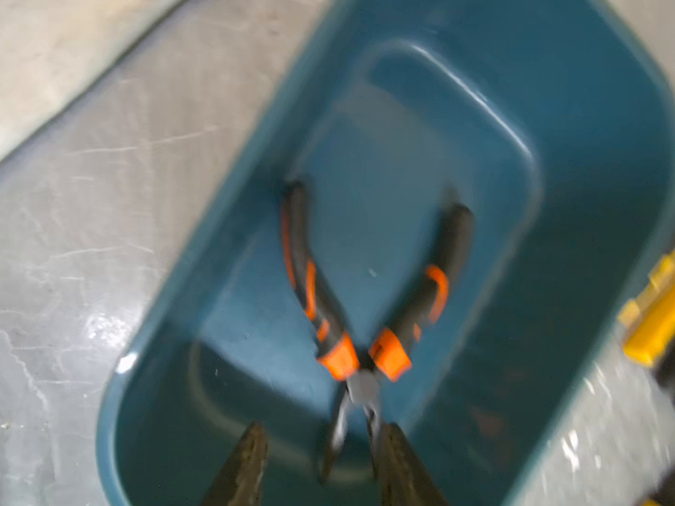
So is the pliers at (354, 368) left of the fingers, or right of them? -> Right, I think.
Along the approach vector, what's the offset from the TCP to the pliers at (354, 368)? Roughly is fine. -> Approx. 6 cm.
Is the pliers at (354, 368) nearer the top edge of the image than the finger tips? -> Yes.
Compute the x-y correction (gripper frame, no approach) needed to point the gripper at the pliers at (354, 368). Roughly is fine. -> Move 2 cm right and 4 cm down.
